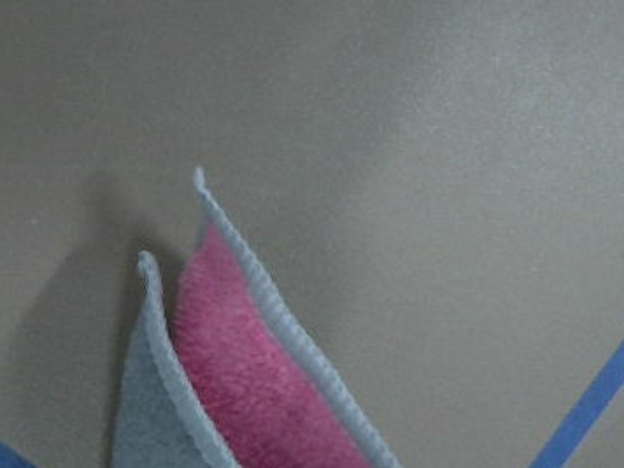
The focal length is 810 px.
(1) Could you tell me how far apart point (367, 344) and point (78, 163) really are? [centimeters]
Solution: 9.1cm
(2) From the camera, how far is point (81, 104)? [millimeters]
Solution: 196mm
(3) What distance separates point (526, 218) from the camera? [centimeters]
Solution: 23.9cm
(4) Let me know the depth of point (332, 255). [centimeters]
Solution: 22.1cm
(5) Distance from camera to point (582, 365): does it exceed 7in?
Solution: Yes
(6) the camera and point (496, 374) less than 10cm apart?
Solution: No
